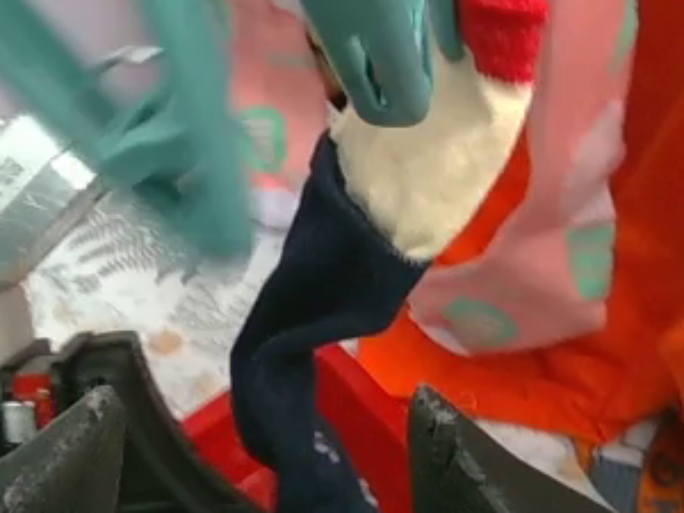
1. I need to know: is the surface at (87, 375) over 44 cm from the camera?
No
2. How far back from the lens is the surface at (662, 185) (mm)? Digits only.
485
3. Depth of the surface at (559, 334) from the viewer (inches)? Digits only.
19.3
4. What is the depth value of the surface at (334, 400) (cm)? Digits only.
51.2
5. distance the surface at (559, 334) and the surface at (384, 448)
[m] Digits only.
0.113
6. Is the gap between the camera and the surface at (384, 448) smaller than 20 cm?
No
